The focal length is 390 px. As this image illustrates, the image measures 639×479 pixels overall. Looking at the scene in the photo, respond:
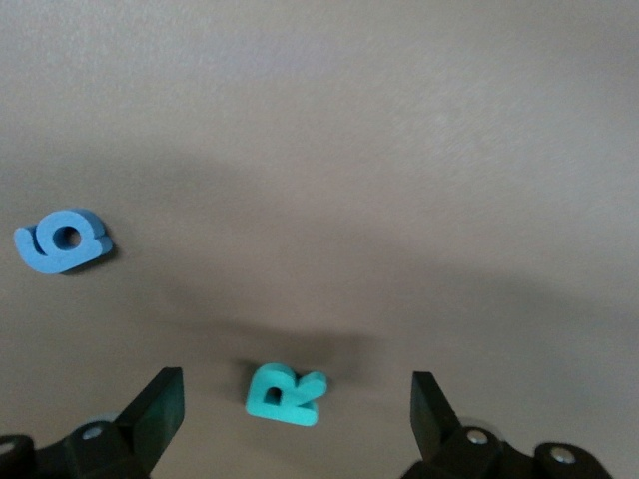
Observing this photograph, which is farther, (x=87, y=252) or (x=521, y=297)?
(x=521, y=297)

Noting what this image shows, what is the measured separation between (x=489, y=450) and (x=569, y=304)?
11.6cm

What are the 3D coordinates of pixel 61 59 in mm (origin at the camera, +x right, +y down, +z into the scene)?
(-103, -73, 151)

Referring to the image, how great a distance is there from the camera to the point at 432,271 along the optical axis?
0.581 feet

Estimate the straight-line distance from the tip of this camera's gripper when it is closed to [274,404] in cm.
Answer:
2.4

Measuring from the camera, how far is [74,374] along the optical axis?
17.9cm

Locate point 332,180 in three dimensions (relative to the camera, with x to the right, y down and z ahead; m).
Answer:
(0.004, -0.027, 0.166)

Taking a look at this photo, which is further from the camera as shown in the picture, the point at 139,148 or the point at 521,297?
the point at 521,297

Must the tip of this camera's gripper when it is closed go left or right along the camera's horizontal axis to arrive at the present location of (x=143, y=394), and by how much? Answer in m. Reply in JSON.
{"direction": "left", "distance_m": 0.048}

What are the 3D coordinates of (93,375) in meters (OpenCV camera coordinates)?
(-0.107, 0.062, 0.179)

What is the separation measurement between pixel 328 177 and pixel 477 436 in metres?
0.109

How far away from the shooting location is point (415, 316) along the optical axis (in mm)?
181

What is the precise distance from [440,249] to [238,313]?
0.317 feet

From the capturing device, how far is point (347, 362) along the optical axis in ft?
0.605

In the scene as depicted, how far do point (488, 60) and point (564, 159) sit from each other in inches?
2.17

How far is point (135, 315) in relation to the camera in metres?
0.174

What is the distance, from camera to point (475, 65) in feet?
0.523

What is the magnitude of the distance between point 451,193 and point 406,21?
2.86 inches

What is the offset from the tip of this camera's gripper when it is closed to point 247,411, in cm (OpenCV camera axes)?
(-2.6, 1.9, 2.3)

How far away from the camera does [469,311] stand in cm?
18.2

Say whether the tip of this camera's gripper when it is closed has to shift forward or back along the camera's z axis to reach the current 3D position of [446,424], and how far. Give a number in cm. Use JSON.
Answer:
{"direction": "back", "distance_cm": 4.9}

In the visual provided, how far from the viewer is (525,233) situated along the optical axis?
17.6 centimetres

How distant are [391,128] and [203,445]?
17.5 cm

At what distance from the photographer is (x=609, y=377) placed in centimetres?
19.4
